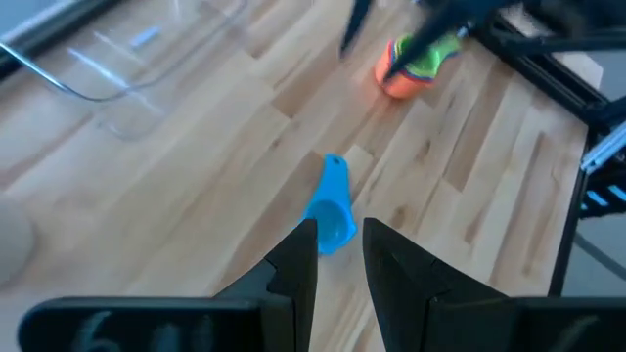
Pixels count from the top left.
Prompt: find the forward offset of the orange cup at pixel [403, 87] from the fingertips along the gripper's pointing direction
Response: 15.1 in from the fingertips.

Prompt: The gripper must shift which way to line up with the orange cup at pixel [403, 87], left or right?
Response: The orange cup at pixel [403, 87]? right.

